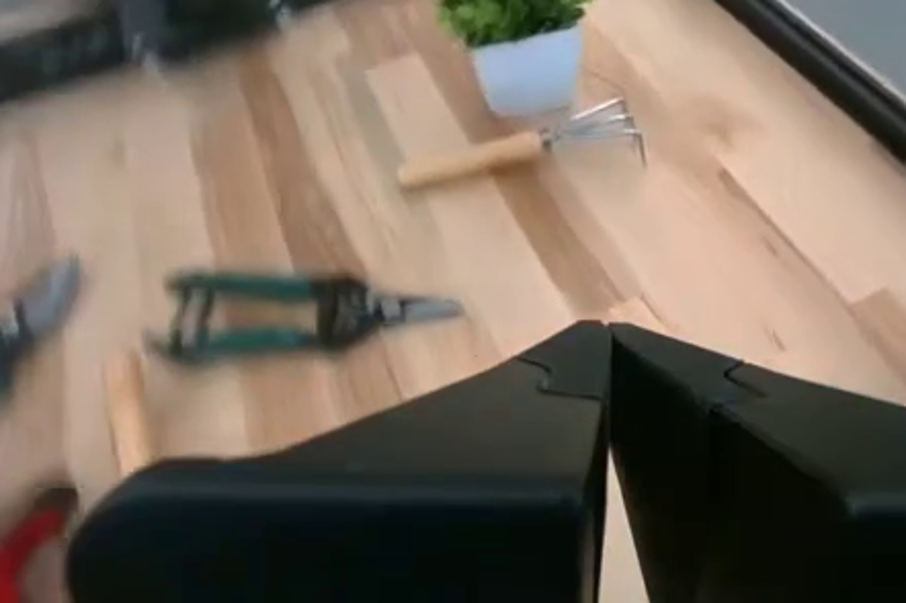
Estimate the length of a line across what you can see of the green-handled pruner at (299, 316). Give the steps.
Actual size ≈ 15.9 cm
Edge pixels: (175, 316), (454, 316)
Apparent size = 454 − 175 = 279 px
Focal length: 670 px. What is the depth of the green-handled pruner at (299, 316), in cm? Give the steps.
Depth = focal length × actual size / apparent size = 670 × 15.9 / 279 = 38.2 cm
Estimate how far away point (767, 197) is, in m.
0.397
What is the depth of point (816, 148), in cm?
41.8
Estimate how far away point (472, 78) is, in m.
0.485
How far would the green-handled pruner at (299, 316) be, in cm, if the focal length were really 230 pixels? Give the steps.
Depth = focal length × actual size / apparent size = 230 × 15.9 / 279 = 13.1 cm
